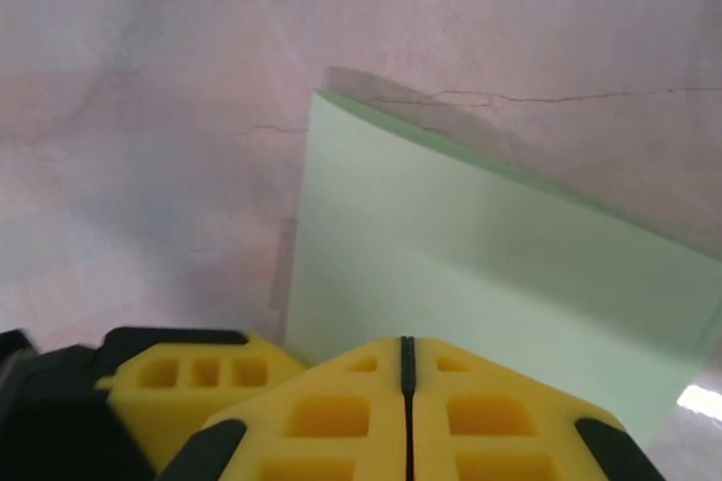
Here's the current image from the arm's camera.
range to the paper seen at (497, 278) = 10.9 cm.
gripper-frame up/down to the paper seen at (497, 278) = Up 0.5 cm.
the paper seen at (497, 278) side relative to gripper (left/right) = Right.
